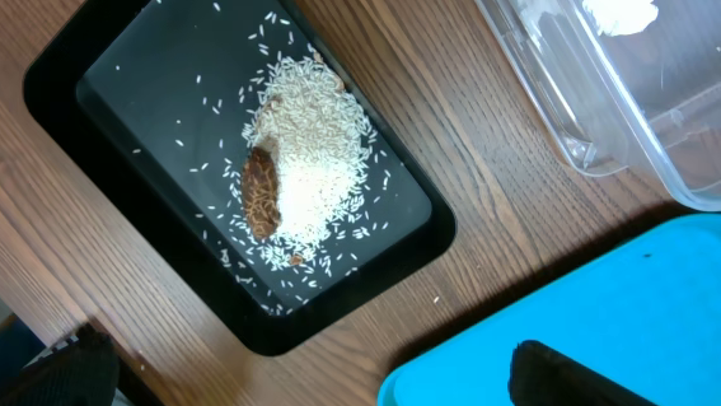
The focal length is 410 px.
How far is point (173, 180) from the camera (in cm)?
32.1
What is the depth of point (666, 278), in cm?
30.1
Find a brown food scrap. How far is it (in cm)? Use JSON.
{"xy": [258, 176], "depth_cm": 29.1}
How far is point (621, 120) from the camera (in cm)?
19.5
